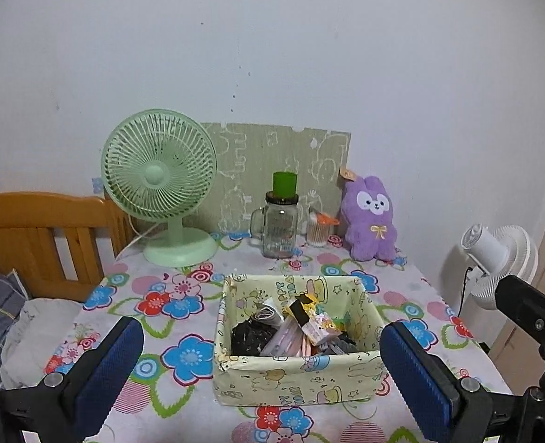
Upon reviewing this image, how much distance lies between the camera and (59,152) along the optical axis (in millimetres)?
613

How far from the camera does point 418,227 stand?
2.676 ft

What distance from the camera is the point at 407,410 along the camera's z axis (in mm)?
278

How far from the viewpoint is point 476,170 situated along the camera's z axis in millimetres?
762

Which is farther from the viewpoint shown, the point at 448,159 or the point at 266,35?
the point at 448,159

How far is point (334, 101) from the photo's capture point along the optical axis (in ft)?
2.17

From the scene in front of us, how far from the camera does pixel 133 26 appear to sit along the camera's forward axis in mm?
526

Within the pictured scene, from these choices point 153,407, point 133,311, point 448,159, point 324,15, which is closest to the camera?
point 153,407

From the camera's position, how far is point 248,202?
0.73 metres

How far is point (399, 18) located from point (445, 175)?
0.48 m

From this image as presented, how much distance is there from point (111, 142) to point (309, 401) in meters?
0.50

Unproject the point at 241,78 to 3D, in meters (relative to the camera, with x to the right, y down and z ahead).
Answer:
(-0.071, -0.343, 0.618)

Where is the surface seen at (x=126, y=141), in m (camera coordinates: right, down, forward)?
(-0.247, -0.141, 0.431)

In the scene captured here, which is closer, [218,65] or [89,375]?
[89,375]

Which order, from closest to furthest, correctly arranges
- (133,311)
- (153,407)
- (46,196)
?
1. (153,407)
2. (133,311)
3. (46,196)

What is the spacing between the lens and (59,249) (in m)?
0.71

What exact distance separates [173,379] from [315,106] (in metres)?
0.64

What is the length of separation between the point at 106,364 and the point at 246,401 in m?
0.26

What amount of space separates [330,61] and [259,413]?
726mm

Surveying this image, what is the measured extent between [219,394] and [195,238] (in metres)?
0.43

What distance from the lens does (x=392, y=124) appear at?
2.269 ft

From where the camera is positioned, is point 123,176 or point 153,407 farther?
point 123,176

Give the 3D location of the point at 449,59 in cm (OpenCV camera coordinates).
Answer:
(52.8, -48.8, 62.5)
